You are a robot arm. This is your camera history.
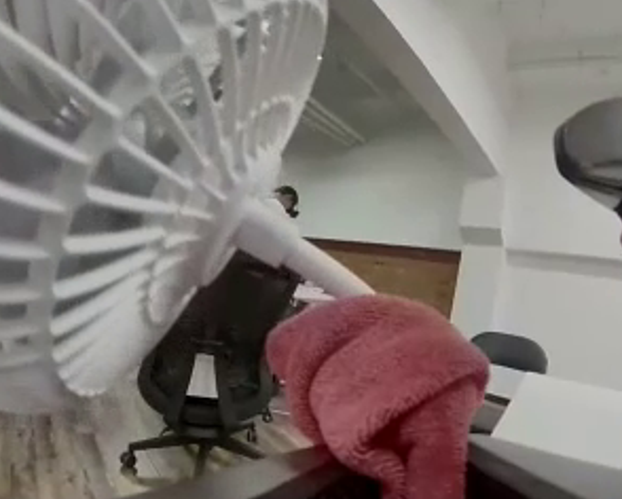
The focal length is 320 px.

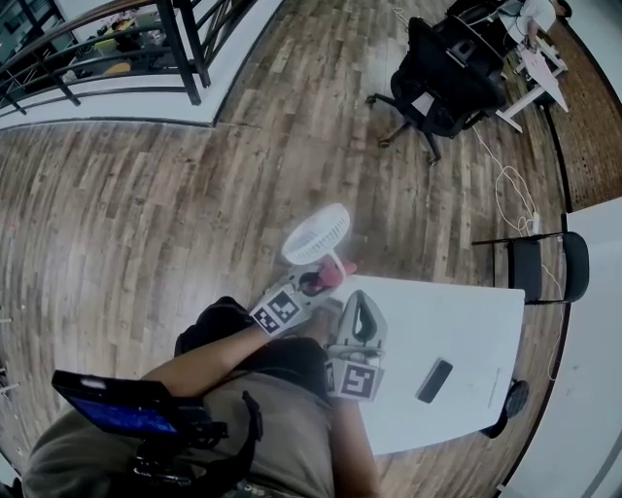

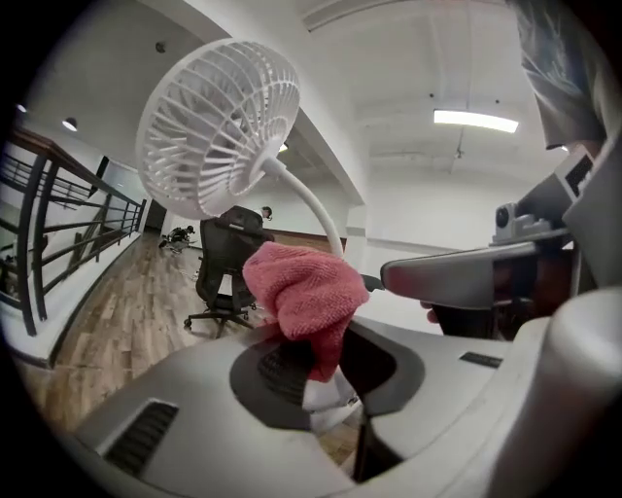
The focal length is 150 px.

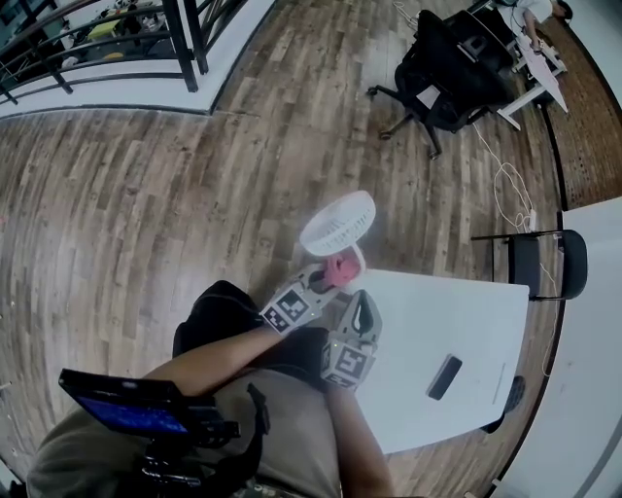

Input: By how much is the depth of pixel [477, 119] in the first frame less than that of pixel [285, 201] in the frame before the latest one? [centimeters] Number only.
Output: 224
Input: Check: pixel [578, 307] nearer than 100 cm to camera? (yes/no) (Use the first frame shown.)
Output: no
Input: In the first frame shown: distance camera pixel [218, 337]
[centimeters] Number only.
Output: 106
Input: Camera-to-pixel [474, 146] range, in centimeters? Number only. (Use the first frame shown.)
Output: 211
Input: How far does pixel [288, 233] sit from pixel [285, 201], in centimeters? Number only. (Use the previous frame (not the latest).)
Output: 104
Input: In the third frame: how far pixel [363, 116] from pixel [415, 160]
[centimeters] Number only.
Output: 134
